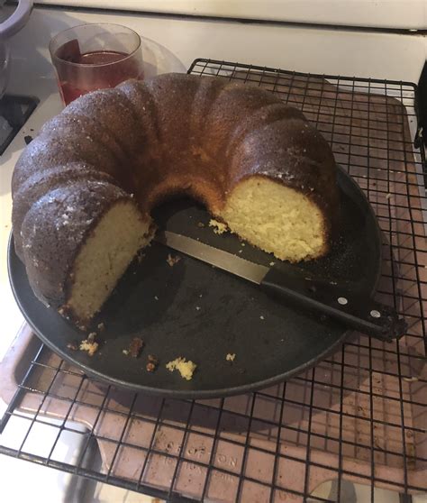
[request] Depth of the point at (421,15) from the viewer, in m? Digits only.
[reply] 0.651
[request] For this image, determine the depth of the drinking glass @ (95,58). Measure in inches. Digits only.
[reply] 28.0
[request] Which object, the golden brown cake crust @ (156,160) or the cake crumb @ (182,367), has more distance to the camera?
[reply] golden brown cake crust
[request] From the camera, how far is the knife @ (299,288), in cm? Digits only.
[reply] 53.4
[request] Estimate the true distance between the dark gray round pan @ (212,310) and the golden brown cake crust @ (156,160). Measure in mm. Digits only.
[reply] 142
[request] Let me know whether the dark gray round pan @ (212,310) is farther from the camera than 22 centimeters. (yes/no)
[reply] Yes.
